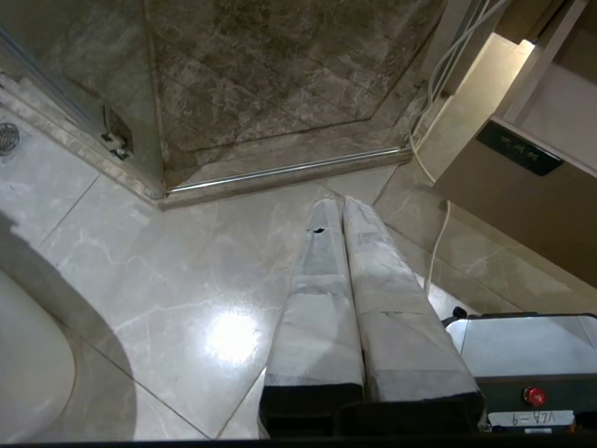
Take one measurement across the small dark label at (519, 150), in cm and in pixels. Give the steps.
Actual span ≈ 9.9 cm
Edge pixels: (482, 129), (552, 169)
Span in pixels = √((552 − 482)² + (169 − 129)²) = 81 px
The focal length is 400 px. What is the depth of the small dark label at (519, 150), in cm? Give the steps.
Distance from the camera = focal length × actual span / span in pixels = 400 × 9.9 / 81 = 48.9 cm
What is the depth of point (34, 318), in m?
0.824
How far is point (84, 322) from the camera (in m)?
0.894
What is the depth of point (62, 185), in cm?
96.9
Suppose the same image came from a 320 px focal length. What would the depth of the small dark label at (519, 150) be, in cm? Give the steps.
Distance from the camera = focal length × actual span / span in pixels = 320 × 9.9 / 81 = 39.1 cm
